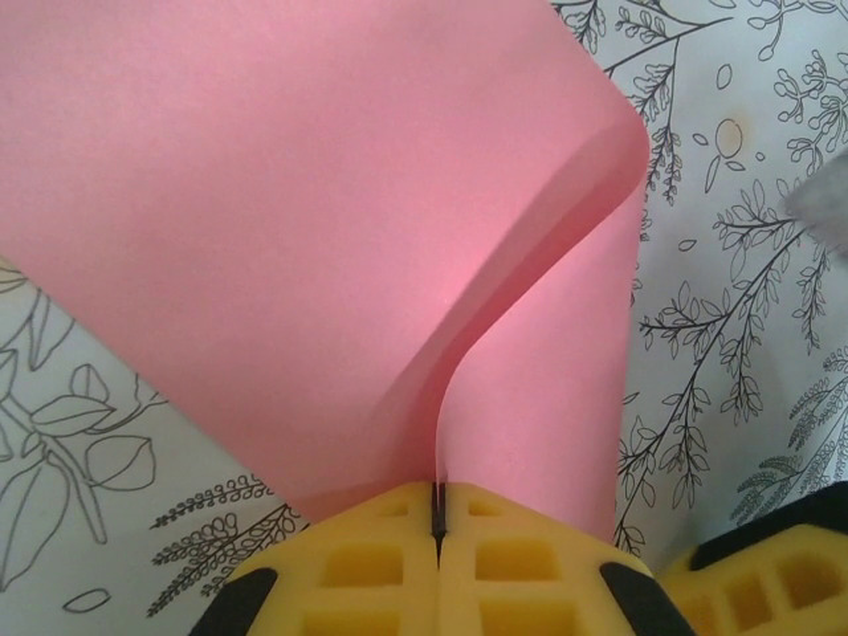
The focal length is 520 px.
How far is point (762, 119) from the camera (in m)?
0.124
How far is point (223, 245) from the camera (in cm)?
7.7
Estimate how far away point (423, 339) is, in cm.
9.1
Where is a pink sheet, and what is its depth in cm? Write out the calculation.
Pixel: (325, 215)
Endpoints: (23, 268), (632, 268)
Span in pixels = 632 - 23 = 609 px
Actual span ≈ 10.6 cm
Distance from the camera = focal length * actual span / span in pixels = 520 * 10.6 / 609 = 9.1 cm
